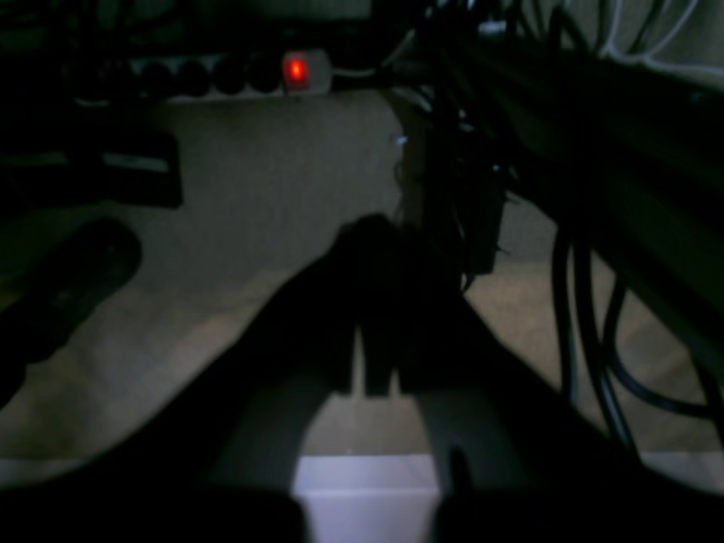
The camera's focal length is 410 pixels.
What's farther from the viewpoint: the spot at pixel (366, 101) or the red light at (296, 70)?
The spot at pixel (366, 101).

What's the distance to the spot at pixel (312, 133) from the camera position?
Around 0.638 metres.

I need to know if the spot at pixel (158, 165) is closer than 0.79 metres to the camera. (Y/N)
Y.

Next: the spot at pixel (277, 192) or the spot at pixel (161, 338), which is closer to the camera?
The spot at pixel (277, 192).

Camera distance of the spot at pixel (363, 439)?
Around 0.991 metres.

